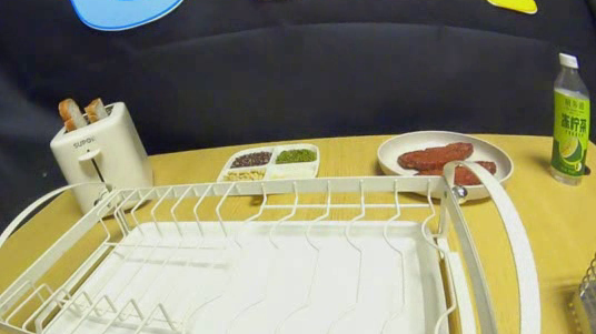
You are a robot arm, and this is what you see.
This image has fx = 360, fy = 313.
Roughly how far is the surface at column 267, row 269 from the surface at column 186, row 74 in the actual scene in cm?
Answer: Approx. 53.6 cm.
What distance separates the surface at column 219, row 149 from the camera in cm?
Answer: Approx. 73.4 cm.
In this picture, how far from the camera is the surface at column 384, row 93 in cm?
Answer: Approx. 71.7 cm.
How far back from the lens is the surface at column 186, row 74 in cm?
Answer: Approx. 71.5 cm.
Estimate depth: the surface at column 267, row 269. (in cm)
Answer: Approx. 34.8 cm.
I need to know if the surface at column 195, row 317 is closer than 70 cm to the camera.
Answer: Yes.
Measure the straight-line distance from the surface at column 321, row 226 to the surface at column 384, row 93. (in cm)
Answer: Approx. 42.7 cm.
